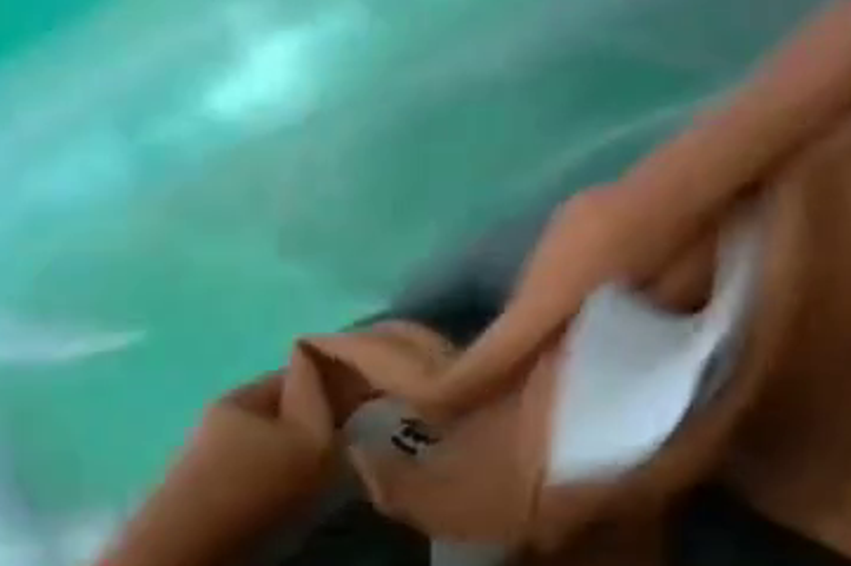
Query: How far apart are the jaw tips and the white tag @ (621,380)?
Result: About 37 millimeters straight-line.
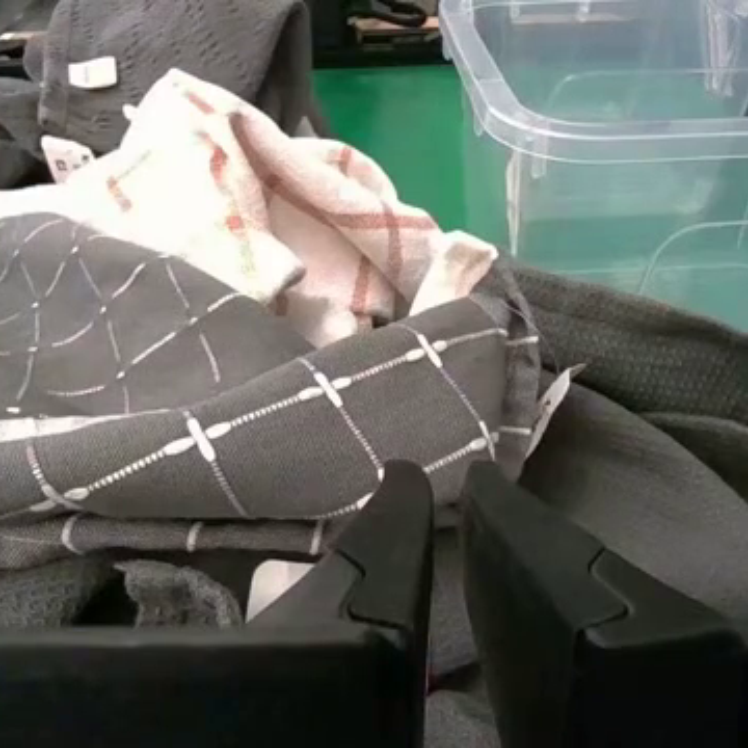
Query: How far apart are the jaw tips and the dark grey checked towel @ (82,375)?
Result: About 168 millimeters straight-line.
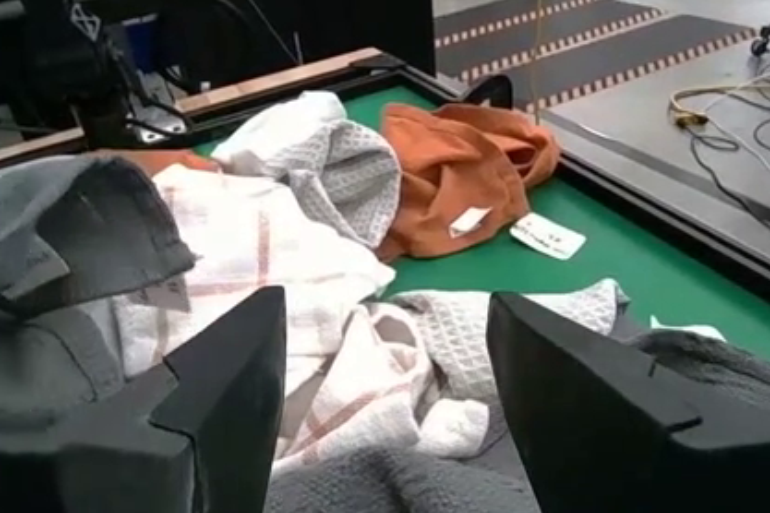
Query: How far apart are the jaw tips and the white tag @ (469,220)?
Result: About 375 millimeters straight-line.
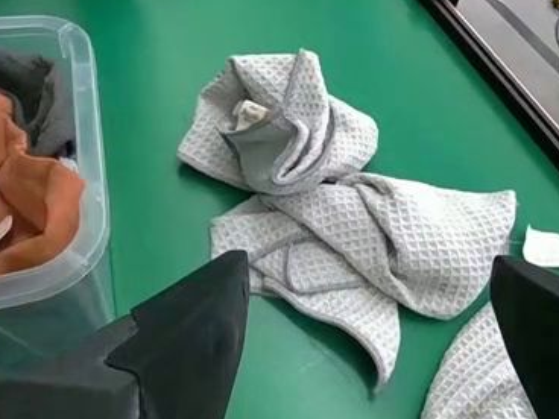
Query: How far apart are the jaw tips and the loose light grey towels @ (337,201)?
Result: About 275 millimeters straight-line.
